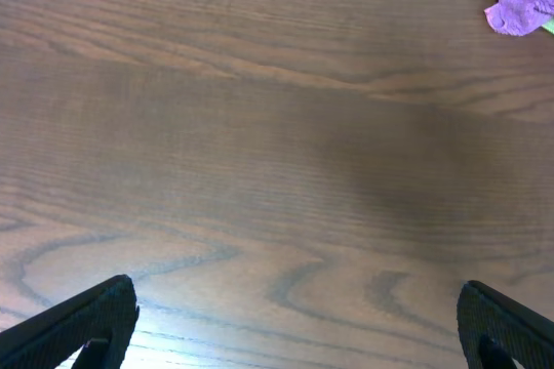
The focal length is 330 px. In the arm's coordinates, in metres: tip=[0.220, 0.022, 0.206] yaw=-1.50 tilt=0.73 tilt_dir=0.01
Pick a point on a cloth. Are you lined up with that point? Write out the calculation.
Cloth: pixel (516, 15)
Spot straight below the gripper: (279, 291)
Offset right in the picture: about 0.265 m
Offset up in the picture: about 0.303 m
Picture right, in the arm's axes = (cos(yaw), sin(yaw)) = (cos(-1.50), sin(-1.50)) = (0.071, -0.997)
Picture up, in the arm's axes = (-sin(yaw), cos(yaw)) = (0.997, 0.071)
Move = offset right * picture right + offset up * picture up = 0.265 * (0.071, -0.997) + 0.303 * (0.997, 0.071) = (0.321, -0.243) m
Goal = tip + move = (0.220, 0.022) + (0.321, -0.243) = (0.541, -0.221) m
Length of the move = sqrt(0.321^2 + (-0.243)^2) = 0.403 m
Lined up (within 0.02 m)? 0.403 >= 0.02, so no
